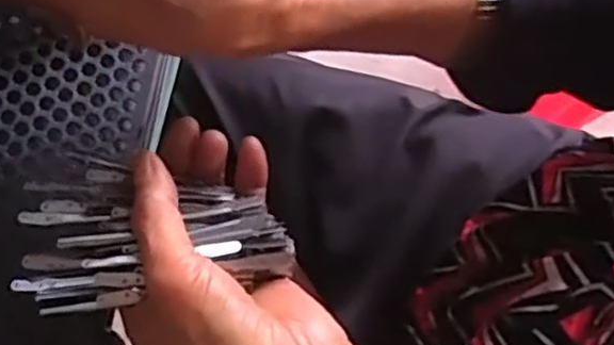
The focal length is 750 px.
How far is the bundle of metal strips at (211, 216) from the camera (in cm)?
33.5
